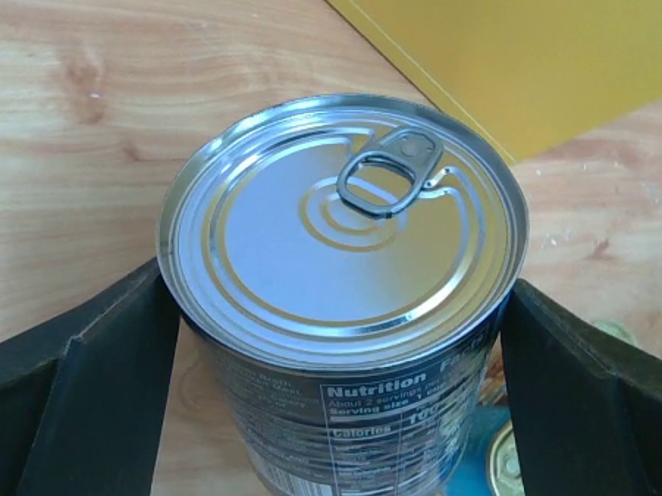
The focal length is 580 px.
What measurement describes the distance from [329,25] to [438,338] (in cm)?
21.1

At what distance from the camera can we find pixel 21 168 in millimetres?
209

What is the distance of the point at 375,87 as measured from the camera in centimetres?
28.4

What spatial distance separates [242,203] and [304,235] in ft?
0.058

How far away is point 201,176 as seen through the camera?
0.140 metres

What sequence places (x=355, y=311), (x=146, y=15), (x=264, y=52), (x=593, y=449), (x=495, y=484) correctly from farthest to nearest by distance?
(x=264, y=52)
(x=146, y=15)
(x=495, y=484)
(x=355, y=311)
(x=593, y=449)

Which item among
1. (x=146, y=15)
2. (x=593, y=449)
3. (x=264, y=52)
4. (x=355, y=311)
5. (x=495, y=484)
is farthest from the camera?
(x=264, y=52)

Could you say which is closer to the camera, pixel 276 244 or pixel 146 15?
pixel 276 244

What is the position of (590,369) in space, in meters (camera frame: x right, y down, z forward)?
(0.042, 0.019, 0.091)

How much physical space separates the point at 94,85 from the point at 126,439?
0.162m

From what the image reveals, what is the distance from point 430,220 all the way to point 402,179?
0.046 feet

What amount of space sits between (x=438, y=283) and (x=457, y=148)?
41mm

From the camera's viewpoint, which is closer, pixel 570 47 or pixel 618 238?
pixel 570 47

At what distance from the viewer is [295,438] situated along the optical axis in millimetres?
133

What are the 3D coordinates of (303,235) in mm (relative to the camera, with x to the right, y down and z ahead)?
(-6, -3, 130)

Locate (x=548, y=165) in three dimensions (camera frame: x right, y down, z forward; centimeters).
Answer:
(12.6, -4.8, 32.5)

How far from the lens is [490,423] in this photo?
0.734 ft

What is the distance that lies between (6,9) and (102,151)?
0.066 meters

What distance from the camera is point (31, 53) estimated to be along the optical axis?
218mm

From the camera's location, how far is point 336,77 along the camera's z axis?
275 millimetres

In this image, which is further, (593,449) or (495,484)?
(495,484)

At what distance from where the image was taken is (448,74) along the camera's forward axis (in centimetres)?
27.6

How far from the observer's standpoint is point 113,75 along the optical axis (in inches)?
9.04
